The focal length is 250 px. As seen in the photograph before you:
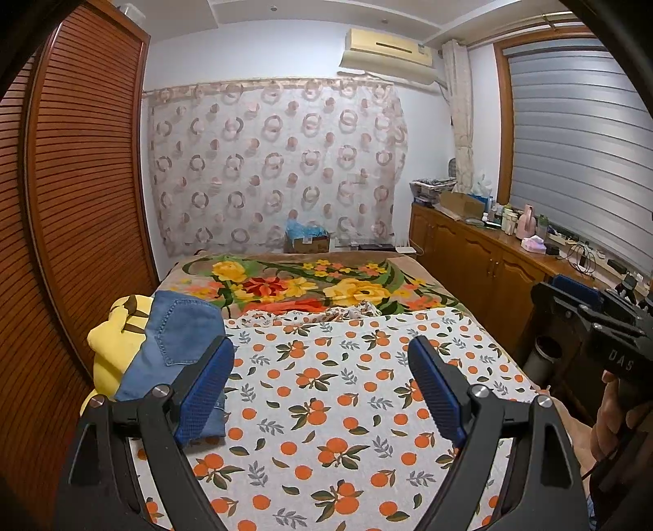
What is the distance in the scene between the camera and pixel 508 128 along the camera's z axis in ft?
4.021

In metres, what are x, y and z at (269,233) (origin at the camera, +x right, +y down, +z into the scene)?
(-0.404, -0.331, 2.007)

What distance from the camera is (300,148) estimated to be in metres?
1.762

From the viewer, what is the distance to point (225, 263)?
1290 millimetres

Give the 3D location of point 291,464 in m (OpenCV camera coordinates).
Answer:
(-0.032, 0.216, 0.227)

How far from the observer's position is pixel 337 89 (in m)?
1.579

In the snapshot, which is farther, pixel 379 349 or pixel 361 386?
pixel 379 349

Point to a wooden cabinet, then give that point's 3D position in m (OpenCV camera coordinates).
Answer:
(482, 265), at (1.003, -0.057, 1.316)

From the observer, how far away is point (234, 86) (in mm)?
1432

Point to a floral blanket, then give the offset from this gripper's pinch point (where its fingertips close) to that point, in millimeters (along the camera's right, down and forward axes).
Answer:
(311, 286), offset (-38, 21, 1007)

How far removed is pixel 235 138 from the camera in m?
1.635

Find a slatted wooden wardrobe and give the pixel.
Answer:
[76,195]

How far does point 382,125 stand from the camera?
1.760 meters

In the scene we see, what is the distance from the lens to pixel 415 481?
0.647ft

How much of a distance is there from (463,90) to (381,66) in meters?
0.733

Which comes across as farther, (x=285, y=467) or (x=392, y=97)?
(x=392, y=97)

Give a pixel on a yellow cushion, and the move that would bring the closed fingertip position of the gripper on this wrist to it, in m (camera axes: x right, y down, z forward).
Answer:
(116, 339), offset (-0.503, 0.125, 0.326)

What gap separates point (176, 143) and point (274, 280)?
1427 millimetres

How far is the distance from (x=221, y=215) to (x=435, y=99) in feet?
7.041

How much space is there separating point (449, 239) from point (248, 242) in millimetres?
1570

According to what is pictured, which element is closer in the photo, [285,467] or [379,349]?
[285,467]

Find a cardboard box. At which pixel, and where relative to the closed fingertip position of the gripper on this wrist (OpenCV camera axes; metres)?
(309,241), offset (-0.077, -0.279, 1.725)

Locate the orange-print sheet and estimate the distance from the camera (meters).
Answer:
(335, 408), 0.305 meters
